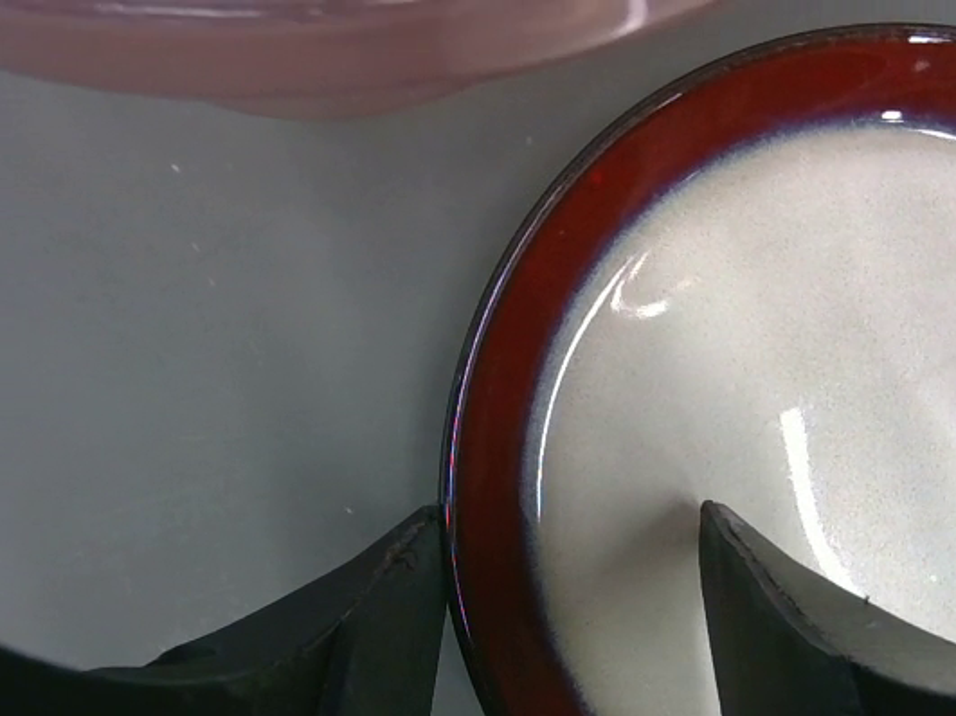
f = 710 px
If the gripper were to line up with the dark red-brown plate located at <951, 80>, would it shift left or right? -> right
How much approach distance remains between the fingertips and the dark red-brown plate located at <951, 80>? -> 8.1 cm
